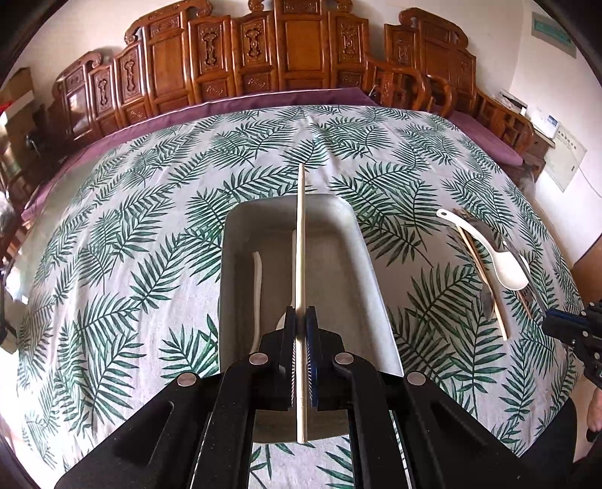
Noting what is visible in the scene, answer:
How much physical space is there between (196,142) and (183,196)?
187 mm

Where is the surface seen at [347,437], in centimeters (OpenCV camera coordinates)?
(3.9, 15.2, 14.7)

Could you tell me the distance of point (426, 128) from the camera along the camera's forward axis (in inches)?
19.02

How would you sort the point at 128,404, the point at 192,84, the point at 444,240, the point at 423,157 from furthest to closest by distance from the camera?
the point at 192,84, the point at 423,157, the point at 444,240, the point at 128,404

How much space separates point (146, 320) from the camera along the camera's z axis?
20.4cm

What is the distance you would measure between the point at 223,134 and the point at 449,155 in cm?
49.9

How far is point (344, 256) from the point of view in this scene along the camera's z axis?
24.6 cm

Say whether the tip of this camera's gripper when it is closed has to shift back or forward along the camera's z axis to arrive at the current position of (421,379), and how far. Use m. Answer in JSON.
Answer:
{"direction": "back", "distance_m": 0.068}

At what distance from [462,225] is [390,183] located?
12.8cm

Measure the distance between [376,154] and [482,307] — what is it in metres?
0.310

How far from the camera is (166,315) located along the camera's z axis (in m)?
0.208

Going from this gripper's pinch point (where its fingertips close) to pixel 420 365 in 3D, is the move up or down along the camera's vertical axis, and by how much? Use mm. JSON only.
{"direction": "down", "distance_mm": 69}

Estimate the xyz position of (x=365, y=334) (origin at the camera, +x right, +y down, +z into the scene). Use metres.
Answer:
(0.060, 0.073, 0.201)

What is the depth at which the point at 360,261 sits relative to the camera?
20.9 centimetres

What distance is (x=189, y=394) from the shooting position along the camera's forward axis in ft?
0.200

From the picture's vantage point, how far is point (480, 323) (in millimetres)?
199

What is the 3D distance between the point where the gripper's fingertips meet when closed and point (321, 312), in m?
0.087

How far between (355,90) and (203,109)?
0.755 m

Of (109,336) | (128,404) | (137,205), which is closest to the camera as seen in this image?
(128,404)

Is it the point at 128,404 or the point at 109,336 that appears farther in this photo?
the point at 109,336

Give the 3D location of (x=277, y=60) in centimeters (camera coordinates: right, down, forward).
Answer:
(-11.4, -97.2, 84.4)

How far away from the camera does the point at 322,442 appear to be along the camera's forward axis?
0.146 metres

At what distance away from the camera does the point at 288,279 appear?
23.2 centimetres

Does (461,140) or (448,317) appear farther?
(461,140)

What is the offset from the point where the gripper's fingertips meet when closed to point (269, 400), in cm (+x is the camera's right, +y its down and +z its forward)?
(-1.1, 1.4, -6.3)

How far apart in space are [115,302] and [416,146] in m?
0.590

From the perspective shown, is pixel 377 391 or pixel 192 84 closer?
pixel 377 391
